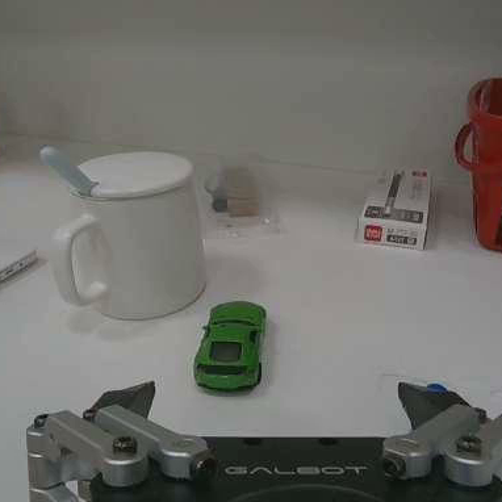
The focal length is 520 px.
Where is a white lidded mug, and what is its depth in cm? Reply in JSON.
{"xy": [134, 235], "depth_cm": 33.0}
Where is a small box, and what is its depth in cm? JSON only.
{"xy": [396, 206], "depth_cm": 46.9}
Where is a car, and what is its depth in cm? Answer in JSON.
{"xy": [233, 343], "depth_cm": 30.0}
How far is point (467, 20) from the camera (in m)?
0.501
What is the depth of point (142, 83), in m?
0.677
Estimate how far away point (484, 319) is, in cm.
35.3
